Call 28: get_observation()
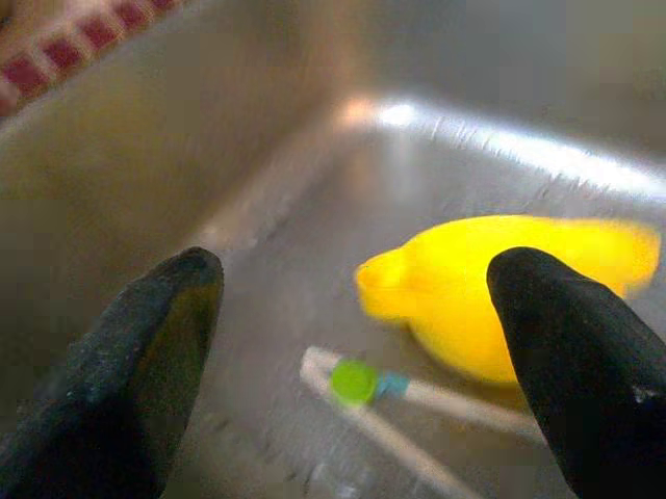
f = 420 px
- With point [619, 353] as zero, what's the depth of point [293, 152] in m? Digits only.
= 0.268
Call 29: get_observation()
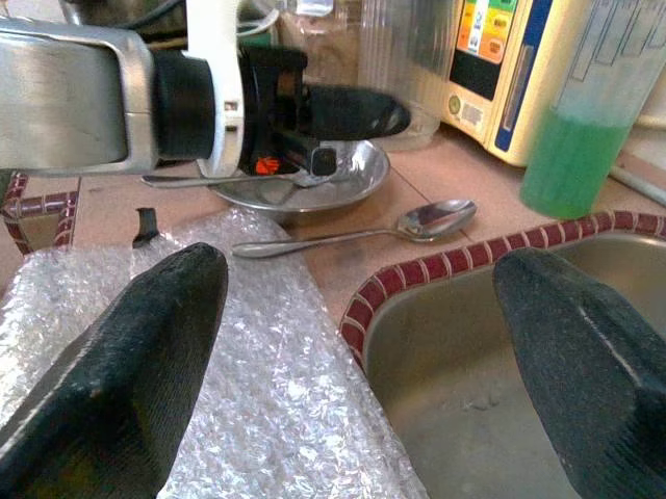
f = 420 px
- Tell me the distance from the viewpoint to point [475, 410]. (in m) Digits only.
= 0.382
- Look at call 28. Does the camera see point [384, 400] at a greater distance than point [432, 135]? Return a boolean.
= False
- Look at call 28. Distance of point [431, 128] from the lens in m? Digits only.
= 0.324
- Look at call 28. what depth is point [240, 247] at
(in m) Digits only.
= 0.309
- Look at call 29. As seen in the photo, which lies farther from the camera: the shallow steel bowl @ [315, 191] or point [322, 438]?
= shallow steel bowl @ [315, 191]
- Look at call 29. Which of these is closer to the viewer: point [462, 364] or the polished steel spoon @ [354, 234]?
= polished steel spoon @ [354, 234]
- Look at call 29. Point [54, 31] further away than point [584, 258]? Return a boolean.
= False
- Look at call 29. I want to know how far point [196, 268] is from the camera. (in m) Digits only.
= 0.085
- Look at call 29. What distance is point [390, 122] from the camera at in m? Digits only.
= 0.240
